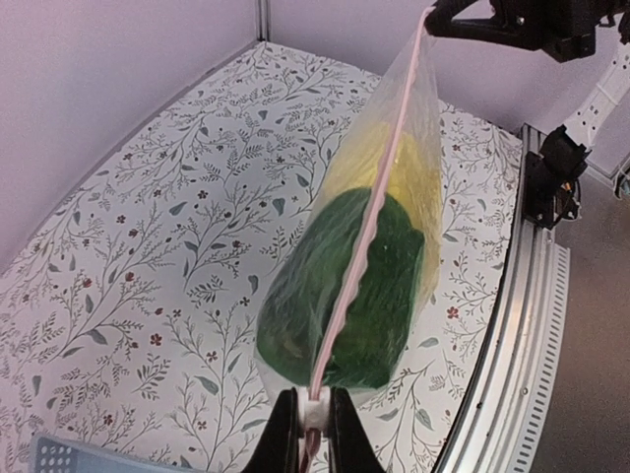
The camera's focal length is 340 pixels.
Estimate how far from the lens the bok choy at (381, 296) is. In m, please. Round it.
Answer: Around 0.14 m
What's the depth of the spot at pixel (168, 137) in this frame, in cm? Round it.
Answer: Around 58 cm
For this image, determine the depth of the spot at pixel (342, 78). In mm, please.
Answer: Around 707 mm
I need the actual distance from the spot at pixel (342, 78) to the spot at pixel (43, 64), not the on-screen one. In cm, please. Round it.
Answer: Around 60 cm
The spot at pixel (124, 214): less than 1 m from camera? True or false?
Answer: True
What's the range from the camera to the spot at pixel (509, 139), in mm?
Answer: Around 637 mm
